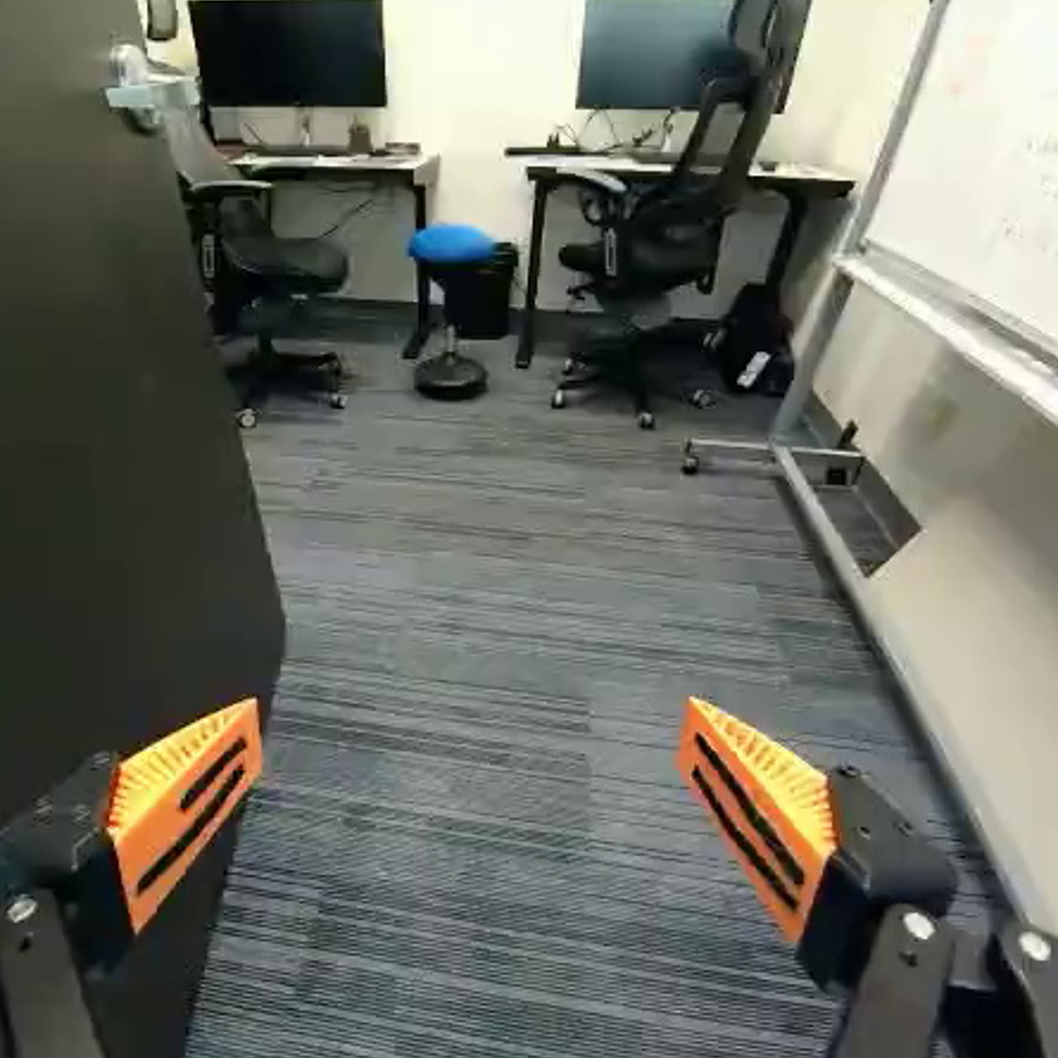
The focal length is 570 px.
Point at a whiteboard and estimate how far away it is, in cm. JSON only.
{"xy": [1037, 191], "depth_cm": 91.3}
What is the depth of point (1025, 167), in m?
0.941
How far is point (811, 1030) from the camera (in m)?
0.815
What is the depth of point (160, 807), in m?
0.134
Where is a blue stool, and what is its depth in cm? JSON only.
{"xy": [462, 257], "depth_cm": 203.0}
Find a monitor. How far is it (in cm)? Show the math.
Position in the image: (272, 51)
Edges: (198, 53), (383, 53)
Size in the image = 383 - 198 = 185 px
Physical size ≈ 79.4 cm
Distance = focal length × physical size / size in the image = 570 × 79.4 / 185 = 244.6 cm
